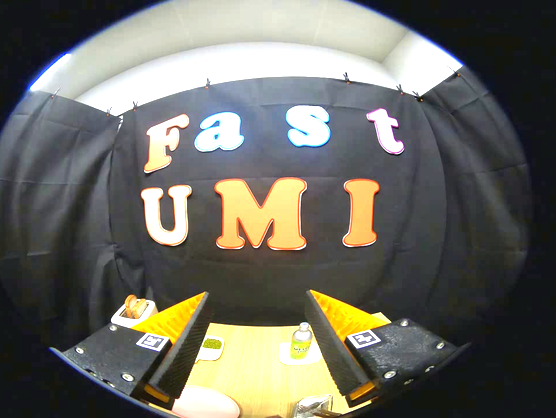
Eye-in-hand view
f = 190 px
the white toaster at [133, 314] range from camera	380 millimeters
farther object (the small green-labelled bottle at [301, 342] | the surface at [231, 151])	the surface at [231, 151]
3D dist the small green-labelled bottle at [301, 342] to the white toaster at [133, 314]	533 millimeters
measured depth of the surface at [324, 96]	743 millimeters
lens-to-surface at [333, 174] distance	733 millimeters
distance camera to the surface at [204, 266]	760 millimeters
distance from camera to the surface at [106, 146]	710 millimeters
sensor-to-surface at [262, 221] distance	740 millimeters
